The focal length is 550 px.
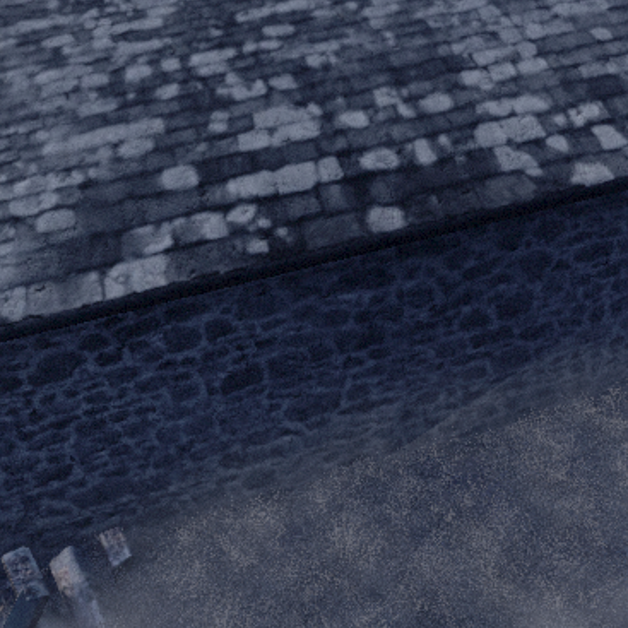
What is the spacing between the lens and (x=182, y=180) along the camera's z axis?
196 inches

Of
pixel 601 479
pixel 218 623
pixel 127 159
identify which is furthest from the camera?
pixel 601 479

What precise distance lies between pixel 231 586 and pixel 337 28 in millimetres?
5613

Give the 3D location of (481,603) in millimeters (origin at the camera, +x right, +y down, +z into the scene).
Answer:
(1268, 2149, 4497)

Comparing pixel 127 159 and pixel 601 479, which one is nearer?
pixel 127 159

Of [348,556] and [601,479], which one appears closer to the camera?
[348,556]

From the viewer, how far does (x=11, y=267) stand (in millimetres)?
4628

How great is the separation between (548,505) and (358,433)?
1846 mm

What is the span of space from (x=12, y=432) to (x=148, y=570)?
1.79 meters

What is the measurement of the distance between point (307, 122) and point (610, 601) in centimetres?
475

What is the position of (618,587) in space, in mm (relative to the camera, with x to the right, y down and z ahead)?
(2461, 2168, 4797)

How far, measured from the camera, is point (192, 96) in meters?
5.36

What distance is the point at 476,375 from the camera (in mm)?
5906

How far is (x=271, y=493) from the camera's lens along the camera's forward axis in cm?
597

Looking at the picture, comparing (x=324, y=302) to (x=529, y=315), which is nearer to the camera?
(x=324, y=302)

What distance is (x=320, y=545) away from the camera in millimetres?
5327

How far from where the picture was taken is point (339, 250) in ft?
15.7

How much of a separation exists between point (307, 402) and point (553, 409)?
283 cm

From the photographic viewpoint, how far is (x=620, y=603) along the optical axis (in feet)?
14.8

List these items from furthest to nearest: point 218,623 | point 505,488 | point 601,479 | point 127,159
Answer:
point 505,488
point 601,479
point 127,159
point 218,623

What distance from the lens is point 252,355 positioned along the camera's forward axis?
207 inches

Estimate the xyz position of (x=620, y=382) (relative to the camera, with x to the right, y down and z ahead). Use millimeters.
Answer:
(3447, 724, 6373)

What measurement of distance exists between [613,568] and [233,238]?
3.99 m
